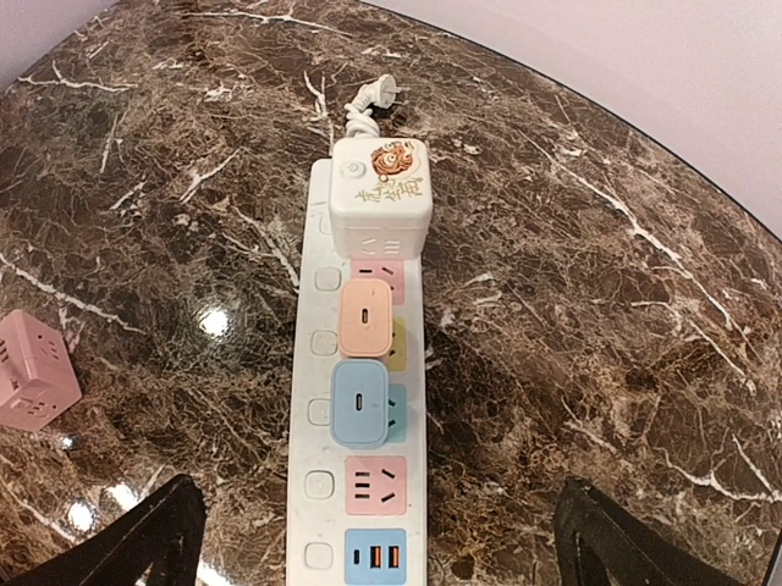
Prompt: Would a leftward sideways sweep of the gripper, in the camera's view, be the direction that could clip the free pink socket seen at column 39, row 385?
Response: Yes

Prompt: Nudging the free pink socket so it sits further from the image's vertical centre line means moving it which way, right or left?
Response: Left

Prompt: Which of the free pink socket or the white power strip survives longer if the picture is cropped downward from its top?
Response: The white power strip

